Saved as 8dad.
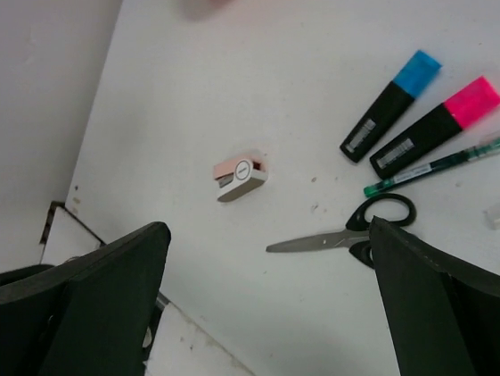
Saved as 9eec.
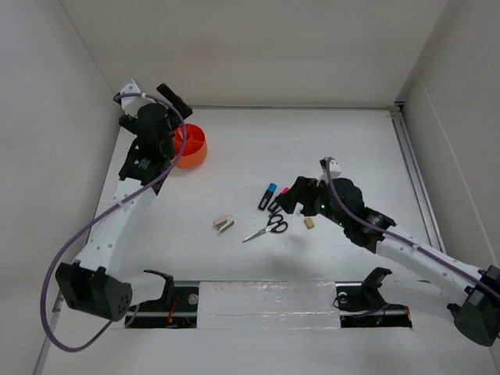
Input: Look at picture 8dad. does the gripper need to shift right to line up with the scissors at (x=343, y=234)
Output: yes
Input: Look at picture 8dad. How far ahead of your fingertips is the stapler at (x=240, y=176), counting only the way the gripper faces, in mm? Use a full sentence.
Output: The along-axis distance from the fingertips to the stapler at (x=240, y=176) works out to 160 millimetres.
